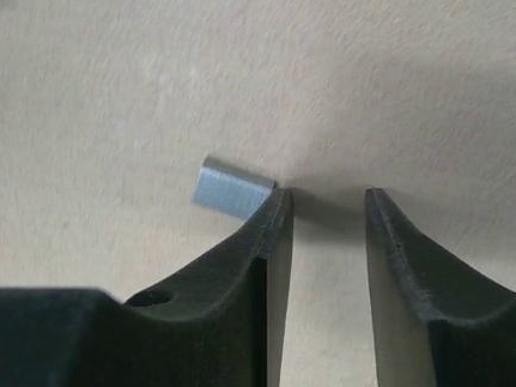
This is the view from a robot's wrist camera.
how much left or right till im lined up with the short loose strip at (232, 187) left 2.7 cm
